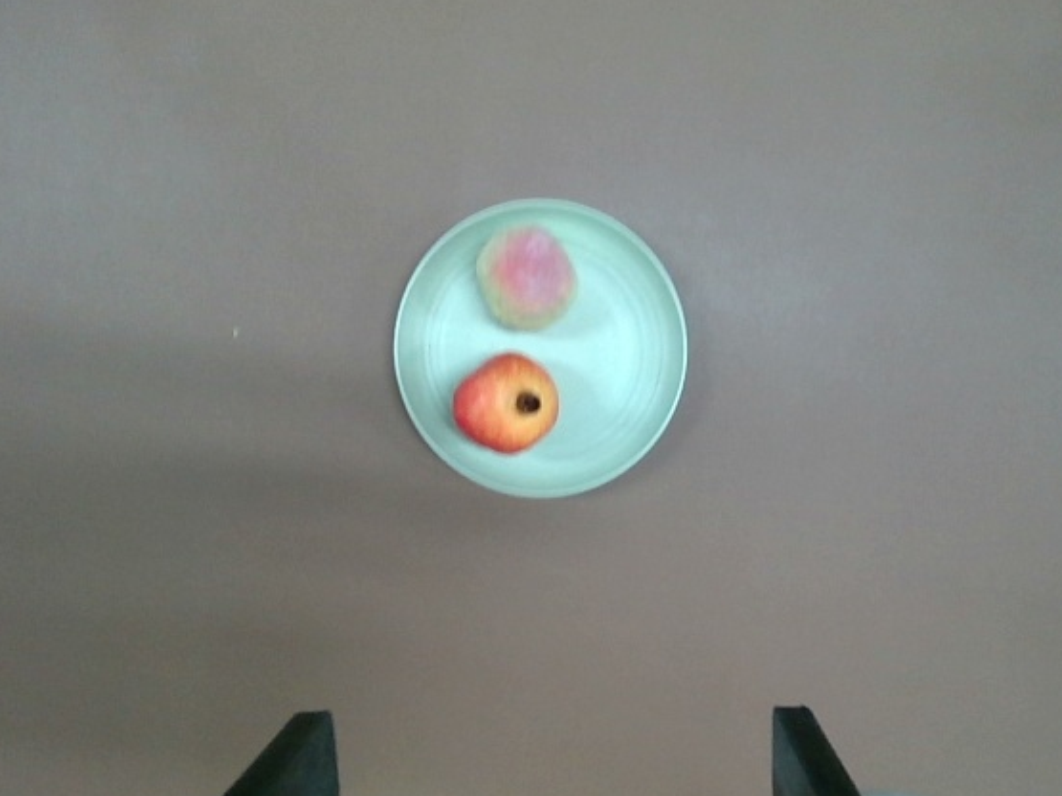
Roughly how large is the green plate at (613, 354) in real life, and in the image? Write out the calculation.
Actual size ≈ 23.0 cm
Edges: (540, 199), (540, 496)
Apparent size = 496 - 199 = 297 px
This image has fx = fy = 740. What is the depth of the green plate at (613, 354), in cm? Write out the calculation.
Depth = focal length * actual size / apparent size = 740 * 23.0 / 297 = 57.3 cm
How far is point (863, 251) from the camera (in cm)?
58.7
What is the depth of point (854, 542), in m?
0.628
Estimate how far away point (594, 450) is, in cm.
59.9
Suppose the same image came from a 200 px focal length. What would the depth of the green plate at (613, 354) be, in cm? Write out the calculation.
Depth = focal length * actual size / apparent size = 200 * 23.0 / 297 = 15.5 cm
